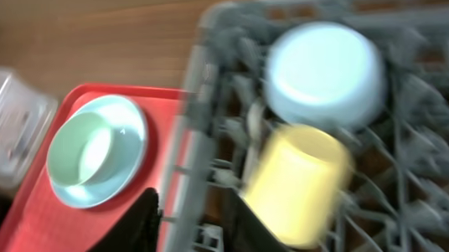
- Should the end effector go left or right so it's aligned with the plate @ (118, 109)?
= left
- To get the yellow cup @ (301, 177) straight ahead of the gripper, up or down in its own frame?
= down
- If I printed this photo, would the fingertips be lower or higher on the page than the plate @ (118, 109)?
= Lower
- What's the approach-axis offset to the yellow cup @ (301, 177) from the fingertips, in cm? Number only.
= 9.3
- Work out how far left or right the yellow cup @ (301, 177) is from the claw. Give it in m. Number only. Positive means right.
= 0.085
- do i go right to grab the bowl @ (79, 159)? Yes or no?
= No
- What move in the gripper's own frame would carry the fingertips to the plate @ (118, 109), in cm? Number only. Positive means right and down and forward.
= [-12.2, 13.3, 34.0]
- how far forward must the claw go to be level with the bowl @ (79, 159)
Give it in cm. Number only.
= 29.5
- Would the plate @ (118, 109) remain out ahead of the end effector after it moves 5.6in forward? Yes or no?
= Yes
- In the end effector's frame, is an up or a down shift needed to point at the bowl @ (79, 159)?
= down
